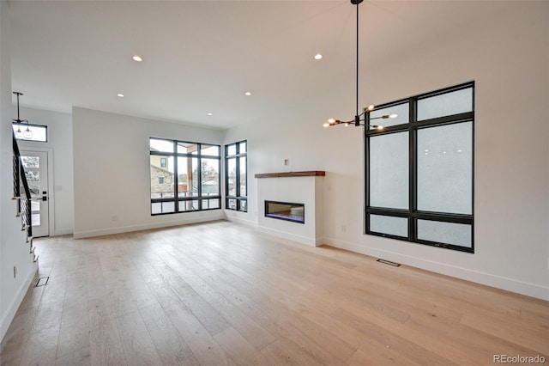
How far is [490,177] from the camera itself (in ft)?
9.23

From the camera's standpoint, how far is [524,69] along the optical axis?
2.58m

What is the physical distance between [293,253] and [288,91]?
324cm

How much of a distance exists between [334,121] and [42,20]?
140 inches

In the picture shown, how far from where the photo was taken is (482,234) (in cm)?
288

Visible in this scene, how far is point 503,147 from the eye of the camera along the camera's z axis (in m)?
2.72

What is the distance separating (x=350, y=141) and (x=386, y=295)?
264 cm

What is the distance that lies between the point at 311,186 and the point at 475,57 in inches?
120

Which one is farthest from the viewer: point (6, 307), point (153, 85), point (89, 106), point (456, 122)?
point (89, 106)

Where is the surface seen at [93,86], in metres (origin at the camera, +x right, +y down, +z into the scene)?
(-3.41, -1.82, 4.20)

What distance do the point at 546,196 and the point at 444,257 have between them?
1295 mm

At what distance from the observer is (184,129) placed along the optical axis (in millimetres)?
7074

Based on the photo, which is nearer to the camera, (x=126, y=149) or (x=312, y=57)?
(x=312, y=57)

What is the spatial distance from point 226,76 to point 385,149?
121 inches

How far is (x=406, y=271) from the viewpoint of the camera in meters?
3.30

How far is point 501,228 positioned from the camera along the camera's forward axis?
275cm

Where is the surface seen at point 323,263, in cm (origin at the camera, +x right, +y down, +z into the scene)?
(81, 132, 365)

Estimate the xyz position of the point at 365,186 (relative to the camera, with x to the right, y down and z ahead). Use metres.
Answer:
(1.66, 0.07, 4.04)

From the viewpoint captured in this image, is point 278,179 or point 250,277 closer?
point 250,277

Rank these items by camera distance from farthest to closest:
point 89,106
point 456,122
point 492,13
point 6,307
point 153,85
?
point 89,106 → point 153,85 → point 456,122 → point 492,13 → point 6,307

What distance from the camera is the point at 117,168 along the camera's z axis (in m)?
5.92

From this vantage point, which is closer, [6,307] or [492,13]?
[6,307]

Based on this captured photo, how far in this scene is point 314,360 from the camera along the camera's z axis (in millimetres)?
1700
